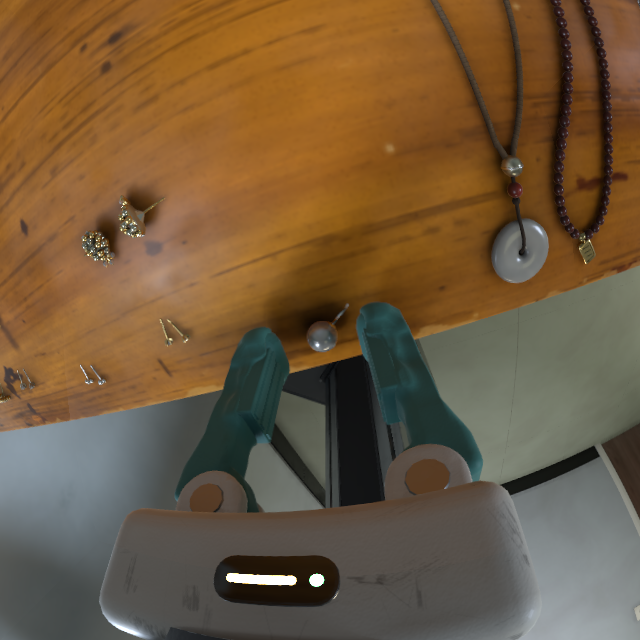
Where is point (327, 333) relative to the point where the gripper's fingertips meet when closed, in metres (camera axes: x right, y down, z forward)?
(0.002, -0.003, -0.002)

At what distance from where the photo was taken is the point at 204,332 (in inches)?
5.26

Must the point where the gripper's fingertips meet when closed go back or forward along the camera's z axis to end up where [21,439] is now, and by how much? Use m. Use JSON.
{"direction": "forward", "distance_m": 0.217}

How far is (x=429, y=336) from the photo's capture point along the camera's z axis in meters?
1.00

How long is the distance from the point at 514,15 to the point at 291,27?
0.252ft

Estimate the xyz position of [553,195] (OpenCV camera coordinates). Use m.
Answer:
(0.090, -0.048, 0.097)

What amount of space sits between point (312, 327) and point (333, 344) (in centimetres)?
1.0

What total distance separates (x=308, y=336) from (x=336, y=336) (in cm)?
1.1

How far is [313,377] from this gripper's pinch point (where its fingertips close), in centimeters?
65.5

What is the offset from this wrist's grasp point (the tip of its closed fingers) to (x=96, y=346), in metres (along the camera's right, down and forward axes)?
(-0.114, 0.006, 0.017)

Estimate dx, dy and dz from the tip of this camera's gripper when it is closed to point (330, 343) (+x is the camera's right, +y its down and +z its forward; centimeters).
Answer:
(0.3, 0.1, -0.1)

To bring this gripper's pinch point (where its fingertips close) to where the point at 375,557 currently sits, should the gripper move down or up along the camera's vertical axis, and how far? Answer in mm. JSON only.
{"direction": "down", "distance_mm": 24}

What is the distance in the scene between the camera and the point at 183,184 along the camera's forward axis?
0.10m

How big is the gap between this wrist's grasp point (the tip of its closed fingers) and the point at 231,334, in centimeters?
3.9

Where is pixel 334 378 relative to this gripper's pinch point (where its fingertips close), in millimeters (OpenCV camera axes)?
(31, 119, 578)

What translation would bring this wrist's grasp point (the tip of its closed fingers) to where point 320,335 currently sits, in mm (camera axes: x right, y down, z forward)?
(0, -2, -2)

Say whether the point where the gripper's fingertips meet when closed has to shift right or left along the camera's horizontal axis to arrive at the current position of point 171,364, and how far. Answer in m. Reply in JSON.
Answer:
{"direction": "left", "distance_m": 0.071}

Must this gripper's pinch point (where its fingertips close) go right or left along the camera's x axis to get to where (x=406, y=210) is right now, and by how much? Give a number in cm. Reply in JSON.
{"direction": "right", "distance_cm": 2.9}

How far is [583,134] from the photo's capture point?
0.08 metres

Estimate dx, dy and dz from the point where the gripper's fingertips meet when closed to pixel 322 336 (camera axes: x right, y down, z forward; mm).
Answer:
(0, -2, -2)
